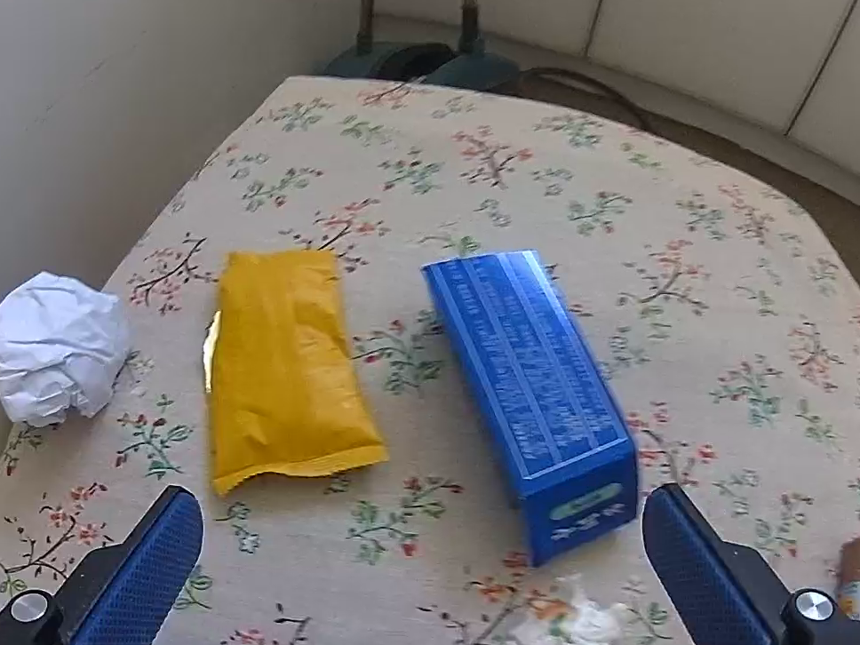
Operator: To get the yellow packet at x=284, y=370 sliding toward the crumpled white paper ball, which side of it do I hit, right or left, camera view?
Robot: Right
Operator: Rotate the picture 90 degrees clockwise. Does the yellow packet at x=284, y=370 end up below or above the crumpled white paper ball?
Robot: Below
